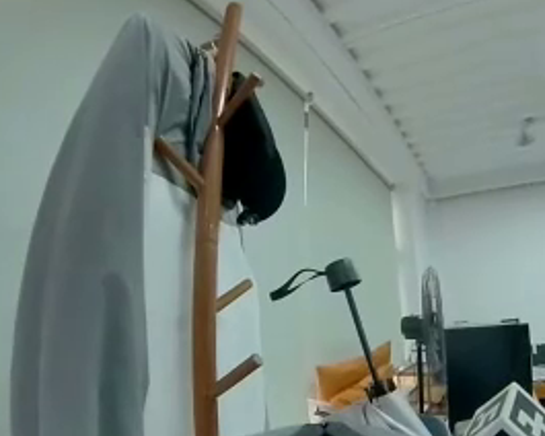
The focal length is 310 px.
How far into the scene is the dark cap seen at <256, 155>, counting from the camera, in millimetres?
The dark cap seen at <256, 155> sits about 456 millimetres away.

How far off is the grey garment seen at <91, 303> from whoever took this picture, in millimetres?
Around 175 millimetres.

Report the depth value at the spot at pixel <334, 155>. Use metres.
Depth: 2.379 metres.

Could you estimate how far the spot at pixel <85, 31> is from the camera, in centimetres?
Approximately 97.0 centimetres.

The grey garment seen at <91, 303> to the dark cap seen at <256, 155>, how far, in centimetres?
It comes to 32.5 centimetres.

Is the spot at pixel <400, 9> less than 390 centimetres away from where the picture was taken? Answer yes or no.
yes

